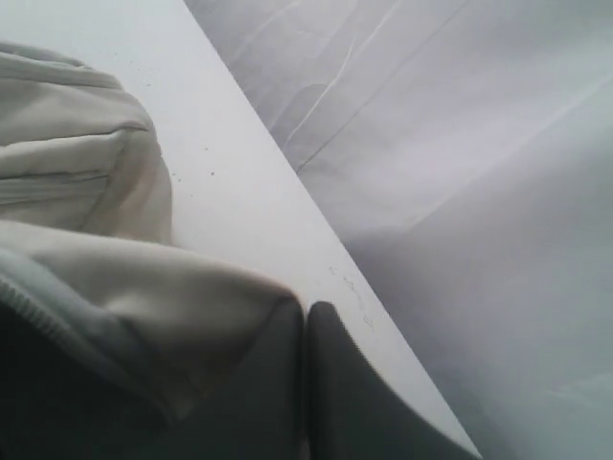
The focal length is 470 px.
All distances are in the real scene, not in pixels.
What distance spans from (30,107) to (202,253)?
0.704 ft

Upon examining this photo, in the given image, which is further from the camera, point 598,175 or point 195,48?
point 195,48

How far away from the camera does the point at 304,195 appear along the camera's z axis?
591 mm

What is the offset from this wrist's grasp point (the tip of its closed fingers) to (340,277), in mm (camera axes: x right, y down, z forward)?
(41, 47, 433)

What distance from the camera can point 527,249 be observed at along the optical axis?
48.6 cm

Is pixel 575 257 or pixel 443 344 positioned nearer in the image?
pixel 575 257

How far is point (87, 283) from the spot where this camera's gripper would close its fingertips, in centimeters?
6.2

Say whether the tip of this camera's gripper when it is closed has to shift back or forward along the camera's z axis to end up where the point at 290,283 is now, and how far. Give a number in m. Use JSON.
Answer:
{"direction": "forward", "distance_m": 0.388}

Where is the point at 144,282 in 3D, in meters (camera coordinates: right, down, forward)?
(-0.044, 0.020, 0.129)

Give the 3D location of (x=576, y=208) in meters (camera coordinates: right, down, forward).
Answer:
(0.252, -0.002, 0.444)

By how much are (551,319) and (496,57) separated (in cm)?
27.1

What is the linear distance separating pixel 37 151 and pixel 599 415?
0.564 metres

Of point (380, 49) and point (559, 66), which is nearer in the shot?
point (559, 66)

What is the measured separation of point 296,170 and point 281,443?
62.4cm

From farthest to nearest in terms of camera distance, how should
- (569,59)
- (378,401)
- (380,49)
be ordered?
(380,49) → (569,59) → (378,401)

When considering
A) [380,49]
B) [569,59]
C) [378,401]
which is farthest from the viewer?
[380,49]

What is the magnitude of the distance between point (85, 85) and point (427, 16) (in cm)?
34.1

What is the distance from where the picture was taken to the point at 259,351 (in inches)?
3.53

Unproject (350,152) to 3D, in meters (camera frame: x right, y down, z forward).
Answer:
(0.057, -0.074, 0.610)

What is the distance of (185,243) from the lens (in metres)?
0.462

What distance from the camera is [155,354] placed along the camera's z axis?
12.9cm

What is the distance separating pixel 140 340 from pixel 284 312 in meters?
0.047

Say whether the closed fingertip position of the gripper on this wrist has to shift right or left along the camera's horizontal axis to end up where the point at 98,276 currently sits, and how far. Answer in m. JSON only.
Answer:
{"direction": "left", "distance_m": 0.057}

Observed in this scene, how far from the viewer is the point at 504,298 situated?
519 millimetres

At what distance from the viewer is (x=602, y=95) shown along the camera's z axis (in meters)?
0.404

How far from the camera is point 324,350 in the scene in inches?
3.58

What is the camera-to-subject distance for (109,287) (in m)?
0.131
